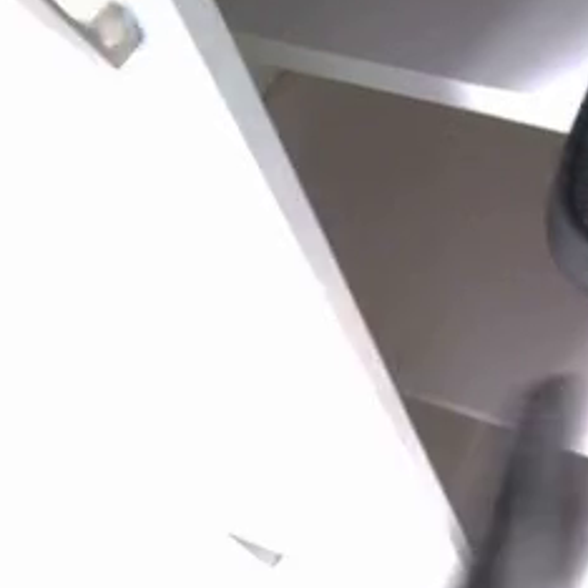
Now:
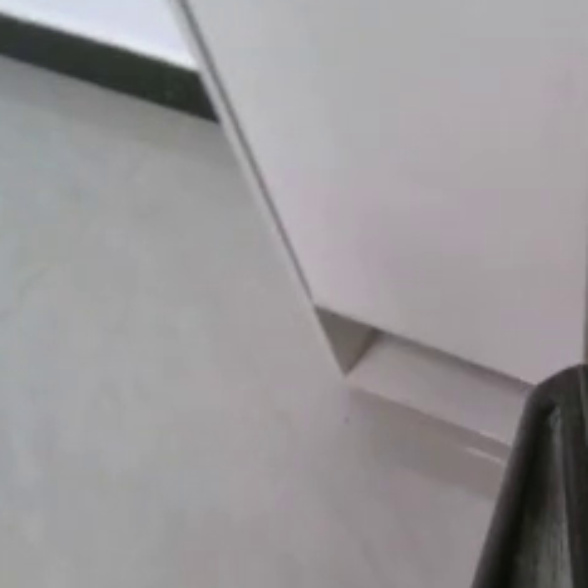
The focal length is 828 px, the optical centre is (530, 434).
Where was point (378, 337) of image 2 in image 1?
hidden
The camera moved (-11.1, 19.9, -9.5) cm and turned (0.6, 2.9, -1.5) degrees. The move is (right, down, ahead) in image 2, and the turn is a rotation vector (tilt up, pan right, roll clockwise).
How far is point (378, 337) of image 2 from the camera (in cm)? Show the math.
Same point in image 1: hidden, so can't triangulate
Estimated depth ≈ 90.4 cm
